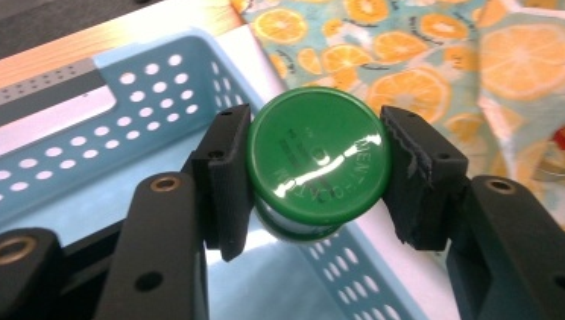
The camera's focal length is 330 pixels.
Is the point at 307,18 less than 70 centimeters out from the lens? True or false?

true

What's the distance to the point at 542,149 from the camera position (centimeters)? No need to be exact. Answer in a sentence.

The distance from the camera to the point at 542,149 is 18 centimeters.

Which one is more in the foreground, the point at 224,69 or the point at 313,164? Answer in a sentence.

Looking at the point at 224,69 and the point at 313,164, the camera sits closer to the point at 313,164.

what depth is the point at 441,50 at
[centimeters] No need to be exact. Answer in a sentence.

From the look of it, the point at 441,50 is 22 centimeters from the camera.

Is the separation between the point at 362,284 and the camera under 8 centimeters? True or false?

false

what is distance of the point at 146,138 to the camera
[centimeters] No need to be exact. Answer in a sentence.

The camera is separated from the point at 146,138 by 24 centimeters.

